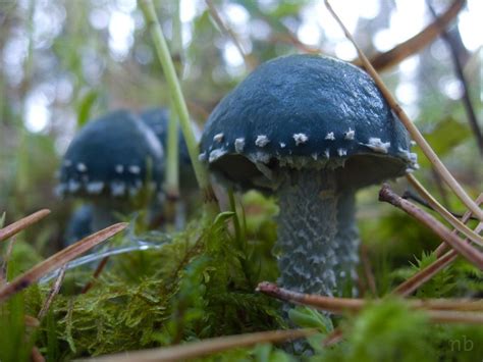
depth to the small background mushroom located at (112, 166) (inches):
8.0
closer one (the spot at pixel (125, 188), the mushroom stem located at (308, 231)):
mushroom stem located at (308, 231)
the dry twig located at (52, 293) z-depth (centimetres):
13.3
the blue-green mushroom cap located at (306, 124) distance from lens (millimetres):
124
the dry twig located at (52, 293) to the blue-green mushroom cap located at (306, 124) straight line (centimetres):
5.8
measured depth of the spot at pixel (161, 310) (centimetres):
13.2
